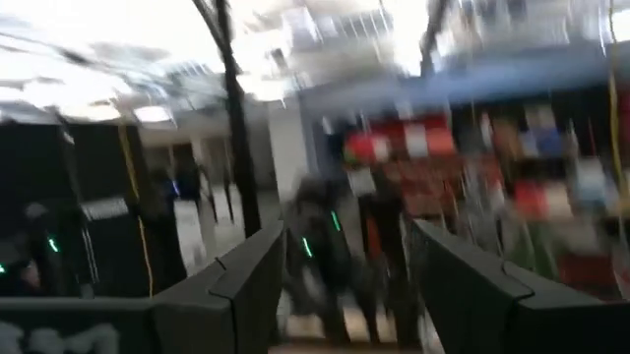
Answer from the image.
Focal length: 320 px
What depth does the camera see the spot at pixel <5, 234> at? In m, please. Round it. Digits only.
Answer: 1.7
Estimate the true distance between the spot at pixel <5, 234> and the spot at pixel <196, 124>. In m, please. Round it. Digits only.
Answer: 2.8
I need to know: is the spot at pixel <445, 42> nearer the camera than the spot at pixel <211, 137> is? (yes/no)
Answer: Yes.
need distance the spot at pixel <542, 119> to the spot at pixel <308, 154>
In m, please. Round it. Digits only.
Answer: 3.0
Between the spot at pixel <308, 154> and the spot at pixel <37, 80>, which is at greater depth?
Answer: spot at pixel <308, 154>
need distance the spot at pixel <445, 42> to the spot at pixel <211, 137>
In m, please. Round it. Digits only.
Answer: 3.2
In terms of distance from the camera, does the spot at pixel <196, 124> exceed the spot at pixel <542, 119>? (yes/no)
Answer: Yes.
